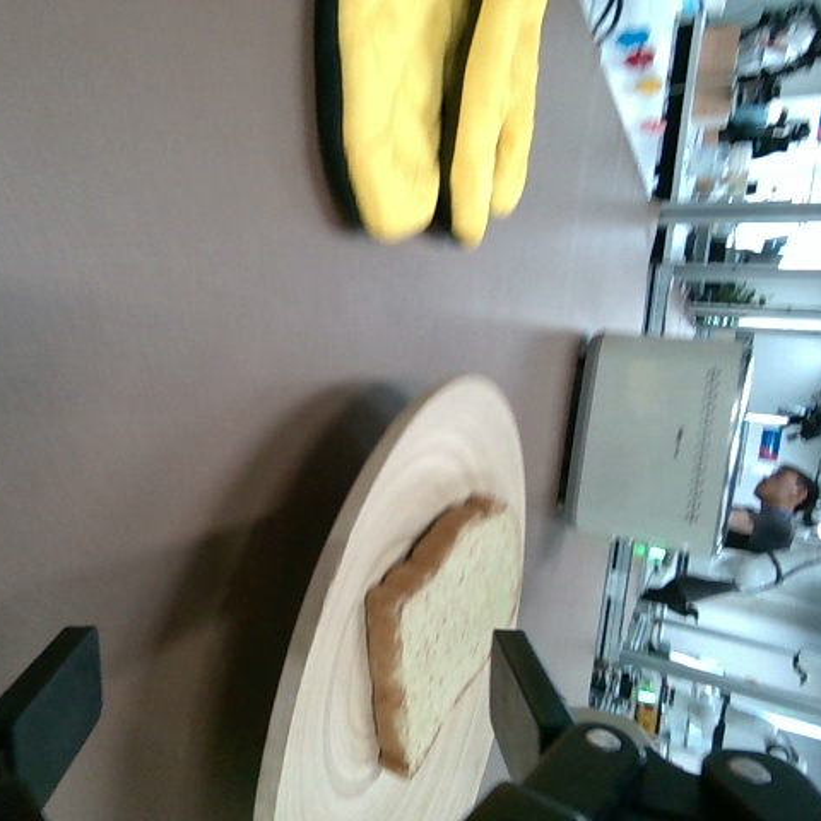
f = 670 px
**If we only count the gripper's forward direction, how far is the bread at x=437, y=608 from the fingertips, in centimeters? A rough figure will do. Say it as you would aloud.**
Seventeen centimetres.

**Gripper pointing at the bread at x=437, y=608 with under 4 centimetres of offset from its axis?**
Nope.

